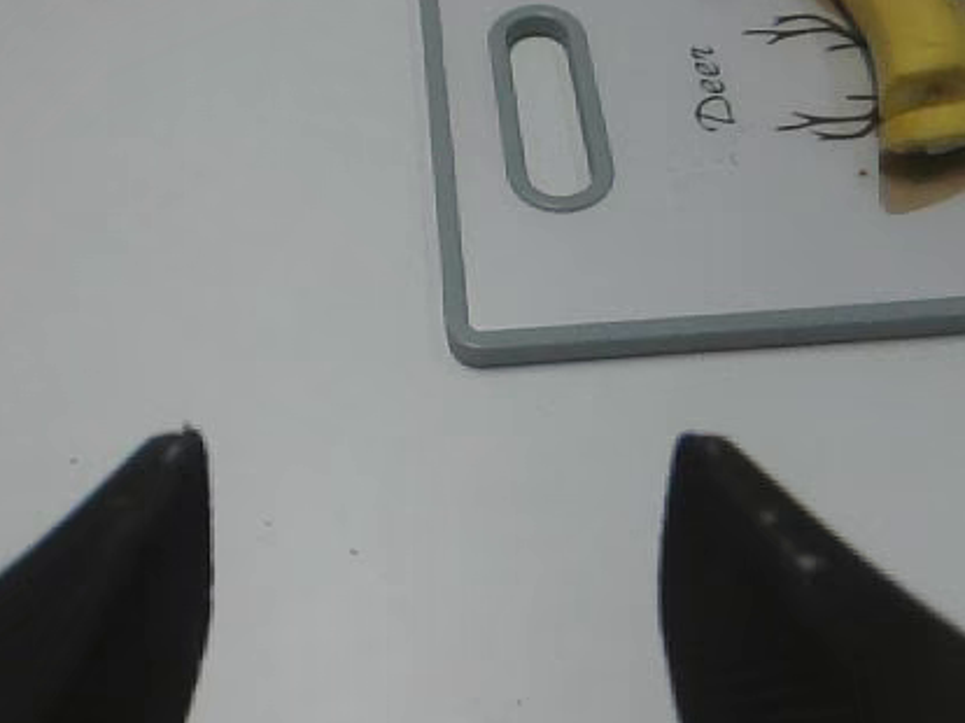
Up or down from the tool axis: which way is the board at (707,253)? Down
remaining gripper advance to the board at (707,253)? Around 278 mm
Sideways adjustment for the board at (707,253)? Right by 101 mm
